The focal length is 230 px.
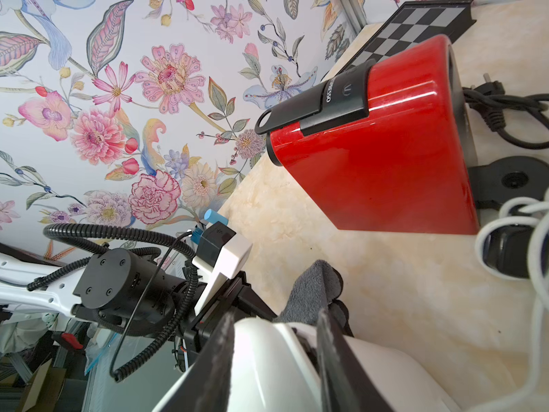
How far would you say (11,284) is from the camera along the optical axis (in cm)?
30.2

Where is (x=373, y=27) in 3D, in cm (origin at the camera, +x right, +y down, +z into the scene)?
(26.1, -43.6, 58.8)

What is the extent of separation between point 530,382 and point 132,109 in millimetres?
747

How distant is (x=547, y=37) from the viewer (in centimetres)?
30.2

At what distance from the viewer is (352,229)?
1.197 ft

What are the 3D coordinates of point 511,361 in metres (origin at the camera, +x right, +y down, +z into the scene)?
(0.209, 0.127, 0.208)

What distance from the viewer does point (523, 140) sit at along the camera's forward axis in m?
0.27

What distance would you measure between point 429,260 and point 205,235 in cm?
26.4

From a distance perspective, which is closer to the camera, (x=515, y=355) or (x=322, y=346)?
(x=322, y=346)

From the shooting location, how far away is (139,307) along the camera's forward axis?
9.01 inches

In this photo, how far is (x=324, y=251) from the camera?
1.272ft

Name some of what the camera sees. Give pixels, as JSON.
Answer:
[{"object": "white coffee machine", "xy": [273, 363]}]

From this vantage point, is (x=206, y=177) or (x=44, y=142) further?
(x=206, y=177)

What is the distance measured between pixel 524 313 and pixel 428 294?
0.245 feet

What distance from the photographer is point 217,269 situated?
0.21m

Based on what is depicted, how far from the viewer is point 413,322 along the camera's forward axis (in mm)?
266

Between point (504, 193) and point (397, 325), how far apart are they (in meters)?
0.18

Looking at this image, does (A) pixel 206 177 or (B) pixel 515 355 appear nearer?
(B) pixel 515 355
